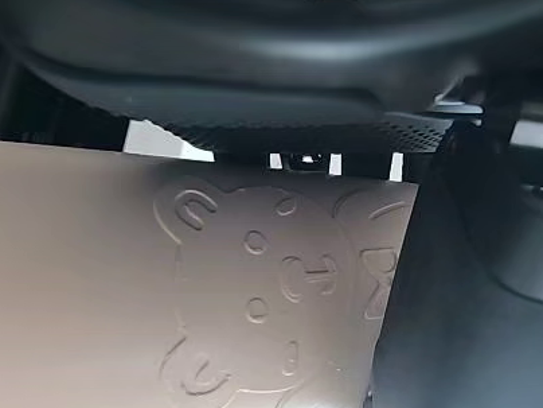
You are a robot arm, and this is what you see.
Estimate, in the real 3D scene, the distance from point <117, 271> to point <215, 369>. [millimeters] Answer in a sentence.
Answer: I'd say 31 mm.
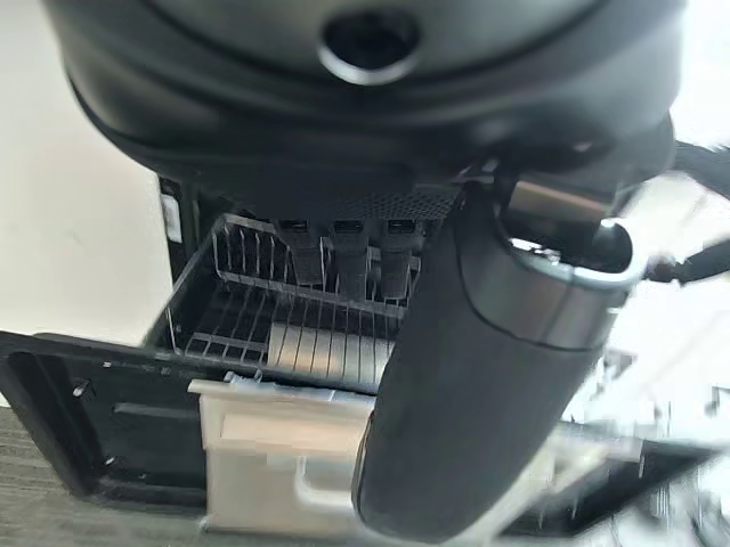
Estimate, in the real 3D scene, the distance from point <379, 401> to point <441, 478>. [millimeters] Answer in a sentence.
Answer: I'd say 25 mm.
